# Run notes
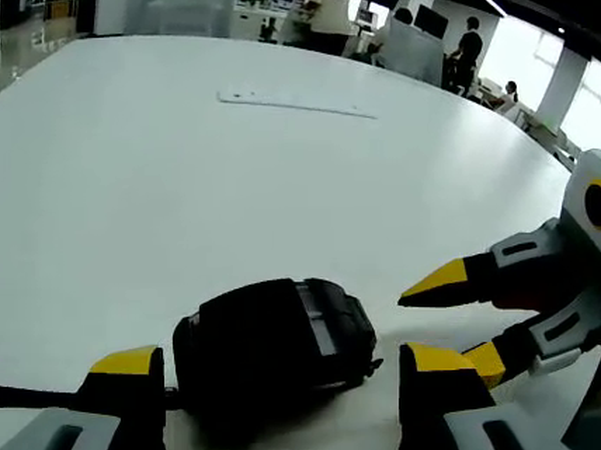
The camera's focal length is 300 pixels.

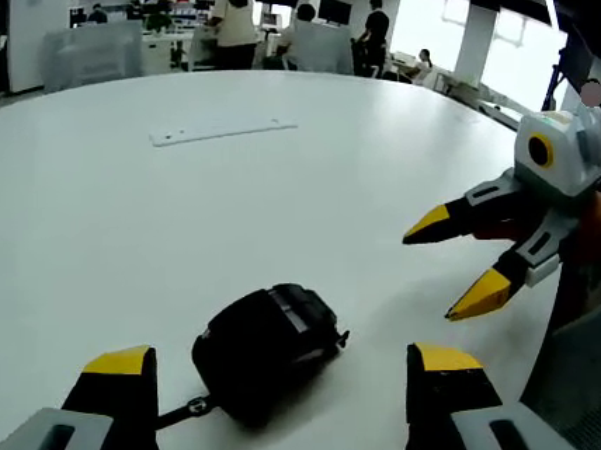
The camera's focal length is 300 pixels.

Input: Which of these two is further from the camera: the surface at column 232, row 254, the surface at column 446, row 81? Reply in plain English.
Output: Between the surface at column 446, row 81 and the surface at column 232, row 254, the one that lies farther from the camera is the surface at column 446, row 81.
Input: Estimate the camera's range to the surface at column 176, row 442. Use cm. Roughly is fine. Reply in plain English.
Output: From the lens, the surface at column 176, row 442 is about 14 centimetres away.
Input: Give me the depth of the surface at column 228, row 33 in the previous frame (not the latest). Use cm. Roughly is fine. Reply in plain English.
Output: The surface at column 228, row 33 in the previous frame (not the latest) sits 109 centimetres from the camera.
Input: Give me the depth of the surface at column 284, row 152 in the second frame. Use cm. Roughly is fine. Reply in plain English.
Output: From the look of it, the surface at column 284, row 152 in the second frame is 48 centimetres from the camera.
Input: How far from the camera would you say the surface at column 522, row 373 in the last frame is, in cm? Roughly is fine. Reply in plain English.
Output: The distance between the lens and the surface at column 522, row 373 in the last frame is 21 centimetres.
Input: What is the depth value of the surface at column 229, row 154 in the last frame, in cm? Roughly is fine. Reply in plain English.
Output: Relative to the camera, the surface at column 229, row 154 in the last frame sits at a depth of 44 centimetres.
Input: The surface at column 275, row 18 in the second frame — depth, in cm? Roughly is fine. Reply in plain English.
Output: Measured from the camera, the surface at column 275, row 18 in the second frame is 431 centimetres away.
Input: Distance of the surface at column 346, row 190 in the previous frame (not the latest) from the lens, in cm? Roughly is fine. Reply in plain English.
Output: The distance from the camera to the surface at column 346, row 190 in the previous frame (not the latest) is 31 centimetres.
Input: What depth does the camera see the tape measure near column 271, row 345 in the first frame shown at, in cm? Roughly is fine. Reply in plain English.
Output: Relative to the camera, the tape measure near column 271, row 345 in the first frame shown sits at a depth of 9 centimetres.
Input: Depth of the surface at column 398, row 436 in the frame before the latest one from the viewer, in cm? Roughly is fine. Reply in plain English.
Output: The estimated depth of the surface at column 398, row 436 in the frame before the latest one from the camera is 14 centimetres.
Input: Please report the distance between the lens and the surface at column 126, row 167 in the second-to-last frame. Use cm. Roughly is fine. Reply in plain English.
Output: The distance between the lens and the surface at column 126, row 167 in the second-to-last frame is 25 centimetres.
